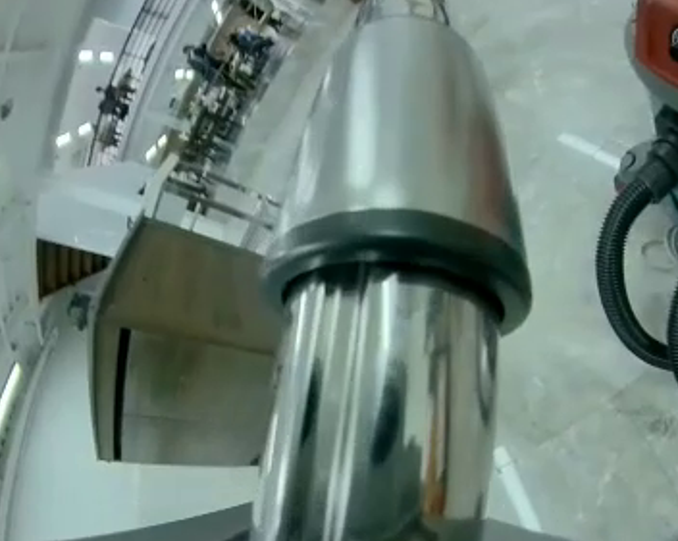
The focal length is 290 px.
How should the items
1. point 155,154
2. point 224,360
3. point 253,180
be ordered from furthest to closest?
point 155,154 → point 253,180 → point 224,360

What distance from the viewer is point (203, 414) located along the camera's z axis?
727 millimetres

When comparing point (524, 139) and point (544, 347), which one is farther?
point (524, 139)

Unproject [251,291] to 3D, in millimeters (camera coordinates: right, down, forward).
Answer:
(-257, 56, 843)

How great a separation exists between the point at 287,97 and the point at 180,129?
2326 mm

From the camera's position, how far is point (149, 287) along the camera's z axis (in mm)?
624

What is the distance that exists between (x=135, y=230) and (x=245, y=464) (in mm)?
981

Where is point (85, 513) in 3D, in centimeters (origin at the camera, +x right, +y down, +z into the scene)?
(-301.5, 256.4, 193.2)

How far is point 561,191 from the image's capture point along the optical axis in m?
0.590

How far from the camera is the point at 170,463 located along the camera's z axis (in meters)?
0.848

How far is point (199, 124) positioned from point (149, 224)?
4.312 m

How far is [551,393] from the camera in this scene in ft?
1.469

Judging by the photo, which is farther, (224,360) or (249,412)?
(249,412)

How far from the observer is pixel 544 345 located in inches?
19.72

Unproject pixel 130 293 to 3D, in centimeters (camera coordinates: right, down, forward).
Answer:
(-46.5, 3.0, 57.6)

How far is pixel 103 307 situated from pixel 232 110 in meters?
4.630

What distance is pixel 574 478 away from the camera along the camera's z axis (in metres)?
0.340

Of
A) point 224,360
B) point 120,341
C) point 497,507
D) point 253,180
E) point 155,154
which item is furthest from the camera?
point 155,154

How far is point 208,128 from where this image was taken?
426.5cm

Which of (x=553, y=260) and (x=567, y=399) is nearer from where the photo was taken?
(x=567, y=399)

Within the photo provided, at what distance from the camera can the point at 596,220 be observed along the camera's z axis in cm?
50.6

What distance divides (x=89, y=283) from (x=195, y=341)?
5.273 m

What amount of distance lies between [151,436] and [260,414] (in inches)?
14.55
